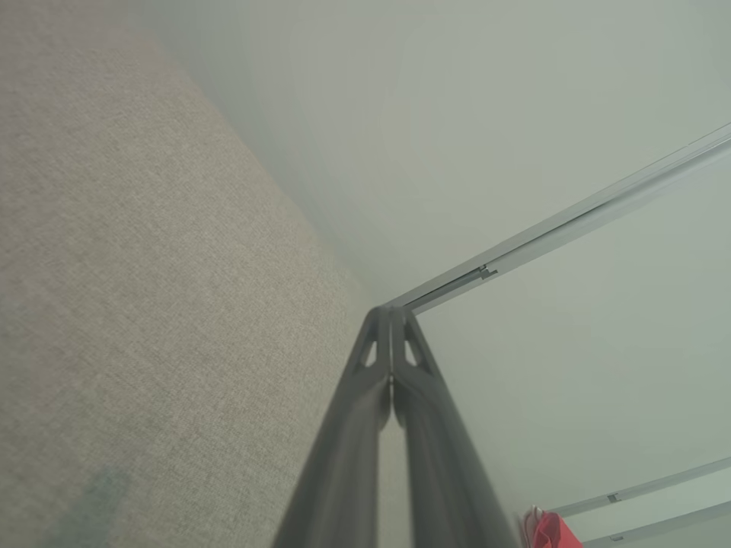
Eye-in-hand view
Q: Camera distance of the spot at pixel (87, 365)?
A) 286 millimeters
B) 156 millimeters
A: B
Q: Would you say the spot at pixel (90, 313) sits under 75 millimeters away from the camera?
A) No
B) Yes
A: A
Q: Relative to the spot at pixel (182, 418), how far back does the spot at pixel (356, 110) sit?
A) 215 millimeters
B) 442 millimeters
C) 633 millimeters
D) 308 millimeters
A: B
Q: Give me the depth of the spot at pixel (497, 330).
A) 541 millimeters
B) 833 millimeters
A: B
Q: Please identify which of the spot at pixel (241, 91) and the spot at pixel (330, 370) is nearest the camera.
A) the spot at pixel (330, 370)
B) the spot at pixel (241, 91)
A: A
Q: The spot at pixel (182, 418) is how far from the spot at pixel (330, 370)?
A) 66 millimeters
B) 129 millimeters
C) 253 millimeters
A: B
Q: Please estimate how far the spot at pixel (356, 110) lies from the spot at pixel (90, 313).
A) 864 millimeters
B) 541 millimeters
A: B
